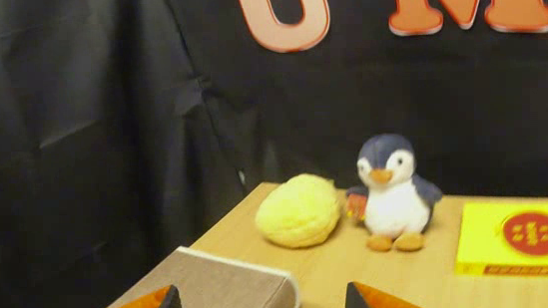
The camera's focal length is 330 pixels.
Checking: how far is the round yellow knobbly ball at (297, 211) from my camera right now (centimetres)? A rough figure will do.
58
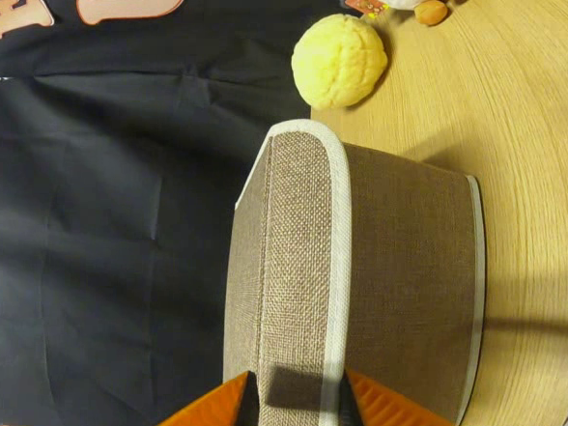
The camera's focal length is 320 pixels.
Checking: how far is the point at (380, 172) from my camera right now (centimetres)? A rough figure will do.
19
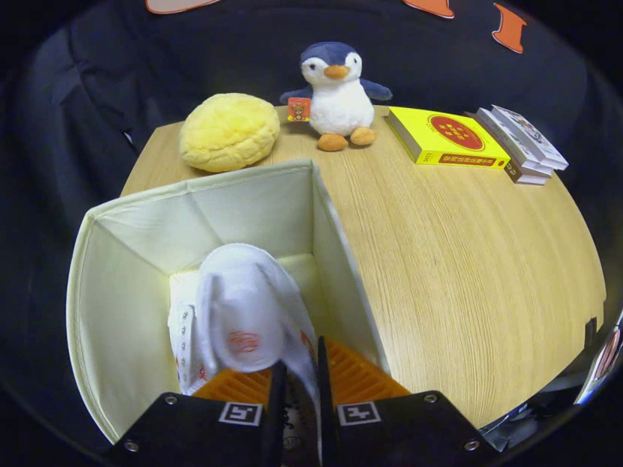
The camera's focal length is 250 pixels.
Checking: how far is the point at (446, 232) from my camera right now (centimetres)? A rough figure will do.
33
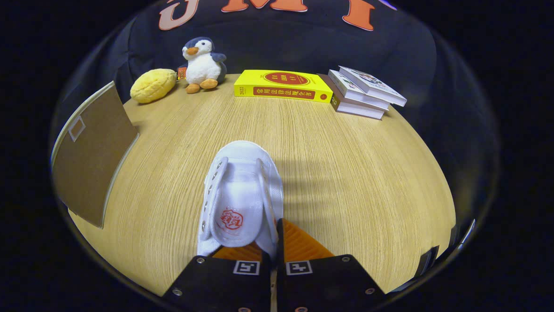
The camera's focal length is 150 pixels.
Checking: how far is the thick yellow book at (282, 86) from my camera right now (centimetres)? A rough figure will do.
35
